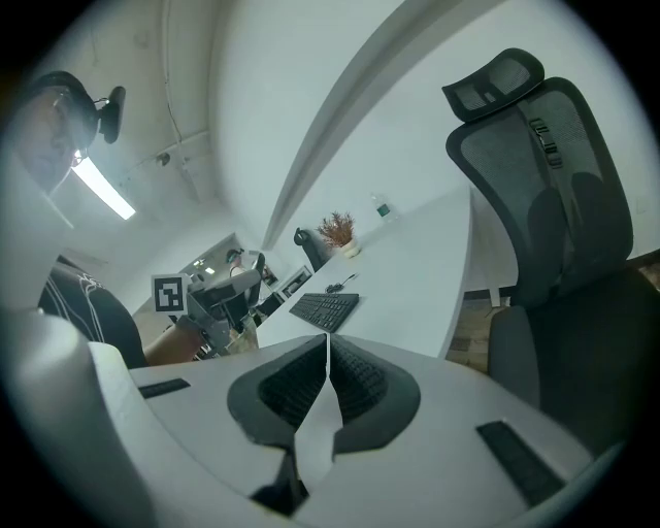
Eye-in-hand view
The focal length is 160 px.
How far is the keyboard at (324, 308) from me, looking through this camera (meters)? 0.478 m
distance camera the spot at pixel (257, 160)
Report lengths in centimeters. 121.8 cm
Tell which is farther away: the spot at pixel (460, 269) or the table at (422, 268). the table at (422, 268)
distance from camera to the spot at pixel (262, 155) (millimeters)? 1124 mm
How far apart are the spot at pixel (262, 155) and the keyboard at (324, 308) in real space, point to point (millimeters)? 1357 mm
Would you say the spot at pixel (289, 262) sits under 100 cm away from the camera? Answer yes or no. no
